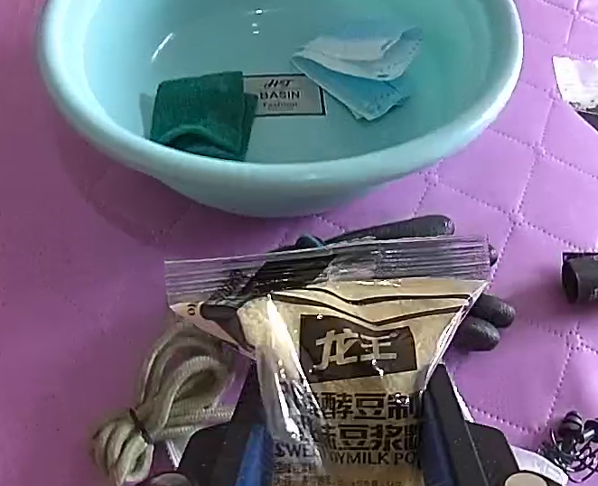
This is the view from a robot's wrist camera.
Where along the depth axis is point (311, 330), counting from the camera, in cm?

11.1 cm

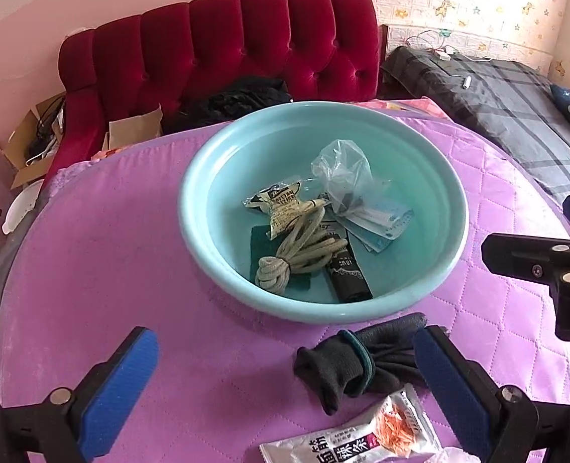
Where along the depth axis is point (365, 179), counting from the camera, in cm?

30.4 cm

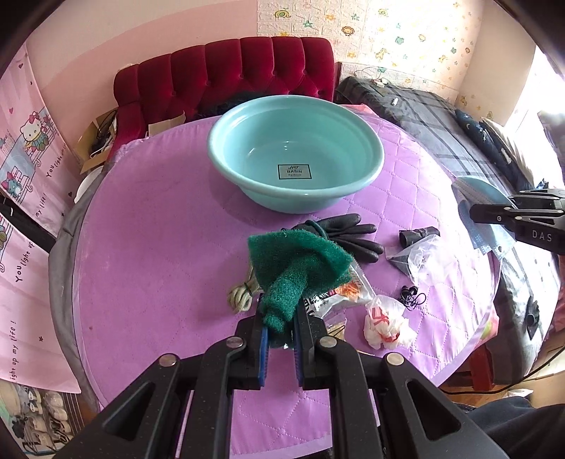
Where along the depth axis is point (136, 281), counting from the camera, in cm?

27.7 cm

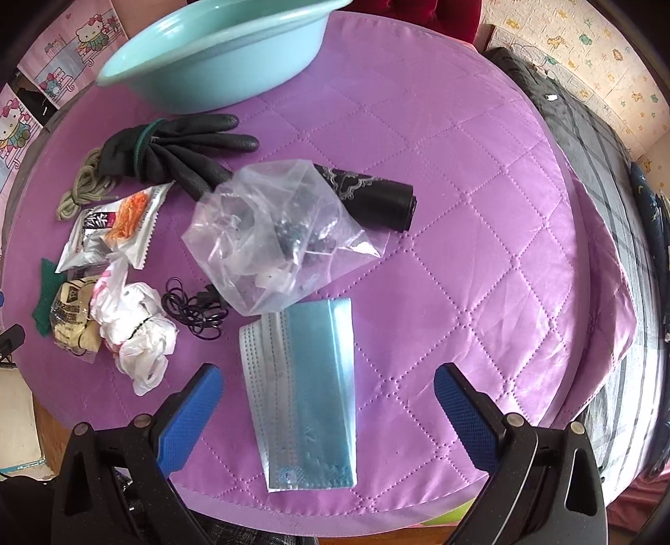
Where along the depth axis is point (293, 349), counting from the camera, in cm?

12.4 cm

